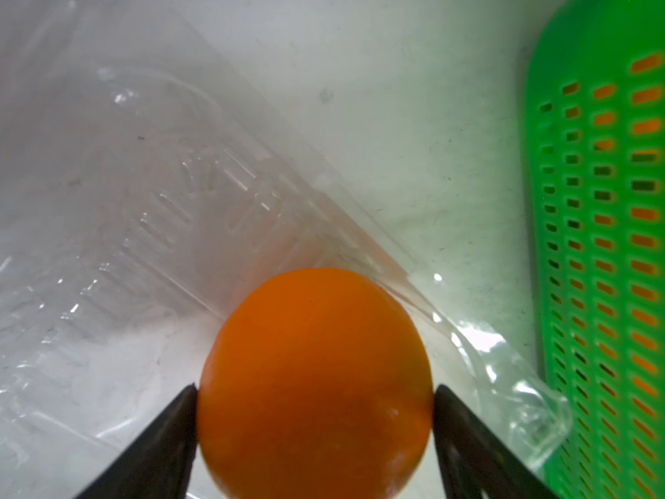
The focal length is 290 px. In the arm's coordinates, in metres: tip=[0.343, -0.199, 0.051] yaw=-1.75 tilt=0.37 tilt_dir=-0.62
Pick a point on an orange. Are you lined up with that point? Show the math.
Orange: at (317, 395)
Where the gripper would land: (314, 398)
Error right in the picture ≈ -0.002 m
Error up in the picture ≈ 0.013 m
Picture right, in the arm's axes = (cos(yaw), sin(yaw)) = (cos(-1.75), sin(-1.75)) = (-0.178, -0.984)
Picture up, in the arm's axes = (-sin(yaw), cos(yaw)) = (0.984, -0.178)
Move = error right · picture right + error up · picture up = -0.002 · (-0.178, -0.984) + 0.013 · (0.984, -0.178) = (0.013, 0.000) m
New position = tip + move = (0.343, -0.199) + (0.013, 0.000) = (0.356, -0.199) m
Distance to move = √(0.013² + 0.000²) = 0.013 m
Lined up (within 0.02 m)? 0.013 < 0.02, so yes
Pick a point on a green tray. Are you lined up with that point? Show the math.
Green tray: at (628, 88)
Where the gripper would land: (314, 398)
Error right in the picture ≈ 0.083 m
Error up in the picture ≈ 0.088 m
Picture right, in the arm's axes = (cos(yaw), sin(yaw)) = (cos(-1.75), sin(-1.75)) = (-0.178, -0.984)
Picture up, in the arm's axes = (-sin(yaw), cos(yaw)) = (0.984, -0.178)
Move = error right · picture right + error up · picture up = 0.083 · (-0.178, -0.984) + 0.088 · (0.984, -0.178) = (0.072, -0.097) m
New position = tip + move = (0.343, -0.199) + (0.072, -0.097) = (0.415, -0.296) m
Distance to move = √(0.072² + (-0.097)²) = 0.121 m
Lined up (within 0.02 m)? 0.121 ≥ 0.02, so no
